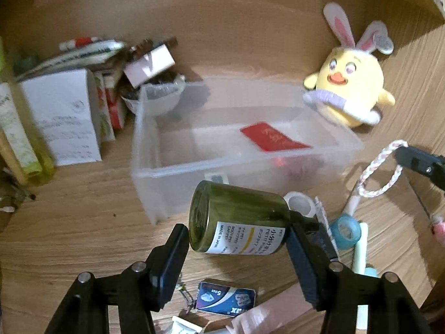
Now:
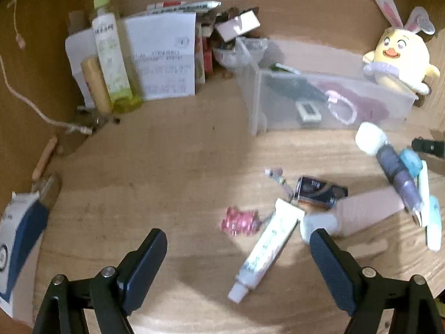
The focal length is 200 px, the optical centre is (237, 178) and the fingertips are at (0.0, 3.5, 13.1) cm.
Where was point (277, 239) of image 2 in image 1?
out of view
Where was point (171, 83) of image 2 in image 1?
[77, 149]
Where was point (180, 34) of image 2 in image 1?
[74, 98]
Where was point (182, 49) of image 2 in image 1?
[79, 114]
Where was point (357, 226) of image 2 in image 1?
out of view
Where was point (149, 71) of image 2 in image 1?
[55, 138]
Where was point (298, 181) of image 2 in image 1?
[198, 287]
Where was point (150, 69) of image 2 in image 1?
[55, 136]
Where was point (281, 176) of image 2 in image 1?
[179, 283]
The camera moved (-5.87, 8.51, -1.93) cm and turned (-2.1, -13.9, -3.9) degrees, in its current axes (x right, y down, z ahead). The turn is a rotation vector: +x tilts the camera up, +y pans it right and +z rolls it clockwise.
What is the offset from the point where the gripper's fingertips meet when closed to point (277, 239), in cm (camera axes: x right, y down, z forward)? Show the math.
Same point in image 1: out of view, so can't triangulate
Estimated depth: about 13.7 cm
Right of the camera: about 2.9 cm
Down from the camera: about 4.4 cm
From the fingertips = (right, down, depth) - fingertips = (2.9, 4.4, 13.7) - (0.0, 3.5, 13.1) = (2.9, 0.9, 0.6) cm
Between the fingers? maybe
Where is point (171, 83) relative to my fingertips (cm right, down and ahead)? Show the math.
Same point in image 1: (77, 149)
Lens distortion: too large to triangulate
Estimated depth: about 27.1 cm
Right of the camera: about -10.2 cm
Down from the camera: about -14.6 cm
From the fingertips = (right, down, depth) - fingertips = (-10.2, -14.6, 27.1) - (0.0, 3.5, 13.1) = (-10.2, -18.1, 14.0) cm
Between the fingers? no
